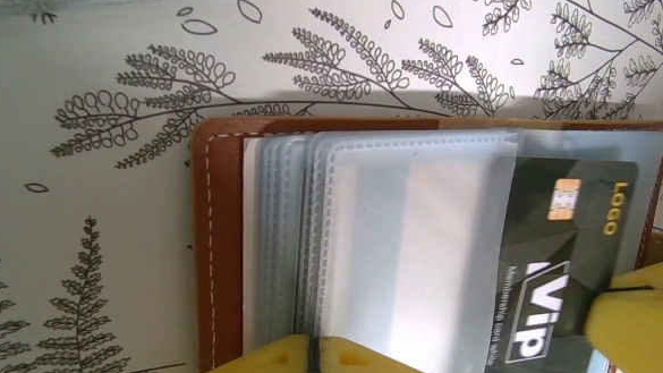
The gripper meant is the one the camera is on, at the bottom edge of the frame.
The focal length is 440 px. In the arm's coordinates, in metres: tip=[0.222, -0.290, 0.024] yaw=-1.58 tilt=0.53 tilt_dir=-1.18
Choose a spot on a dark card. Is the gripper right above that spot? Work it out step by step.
Dark card: pixel (568, 204)
Where the gripper would land: (287, 330)
Gap right in the image ≈ 0.072 m
Gap up in the image ≈ 0.026 m
Image right, in the arm's axes = (cos(yaw), sin(yaw)) = (cos(-1.58), sin(-1.58)) = (-0.009, -1.000)
Image up, in the arm's axes = (-sin(yaw), cos(yaw)) = (1.000, -0.009)
Move = gap right × image right + gap up × image up = 0.072 × (-0.009, -1.000) + 0.026 × (1.000, -0.009) = (0.025, -0.072) m
Goal = tip + move = (0.222, -0.290) + (0.025, -0.072) = (0.247, -0.362) m
Distance to move = √(0.025² + (-0.072)²) = 0.076 m
Lined up (within 0.02 m)? 0.076 ≥ 0.02, so no
